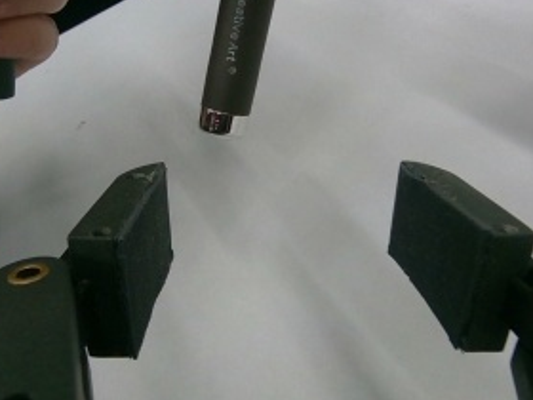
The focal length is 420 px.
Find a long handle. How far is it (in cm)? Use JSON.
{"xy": [236, 52], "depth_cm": 13.9}
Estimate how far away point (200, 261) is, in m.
0.19
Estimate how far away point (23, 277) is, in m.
0.07
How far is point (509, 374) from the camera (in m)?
0.13
